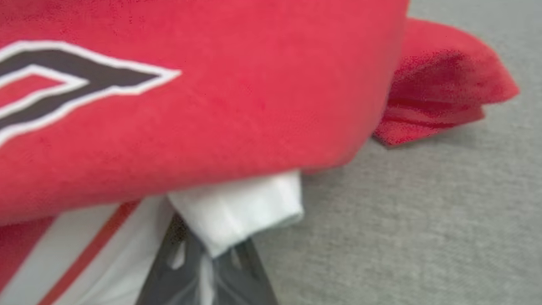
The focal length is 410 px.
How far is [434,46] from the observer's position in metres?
0.126

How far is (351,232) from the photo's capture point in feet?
0.408

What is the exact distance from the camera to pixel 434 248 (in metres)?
0.123

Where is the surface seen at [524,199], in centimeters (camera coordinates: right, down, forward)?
(7.9, 1.5, 13.8)

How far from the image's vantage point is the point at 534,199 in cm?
13.9

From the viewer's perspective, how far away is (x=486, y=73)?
131 millimetres

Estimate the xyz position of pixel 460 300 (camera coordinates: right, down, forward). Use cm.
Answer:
(5.0, 3.9, 11.2)

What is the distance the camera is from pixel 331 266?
116mm

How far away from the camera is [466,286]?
115 mm

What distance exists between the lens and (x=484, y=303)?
112mm

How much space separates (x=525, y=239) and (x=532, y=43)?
12.3 cm

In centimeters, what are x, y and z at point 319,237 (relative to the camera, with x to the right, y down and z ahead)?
(1.4, 2.5, 12.2)

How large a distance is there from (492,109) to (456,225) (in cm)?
6.3

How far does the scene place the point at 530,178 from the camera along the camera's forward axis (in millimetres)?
145
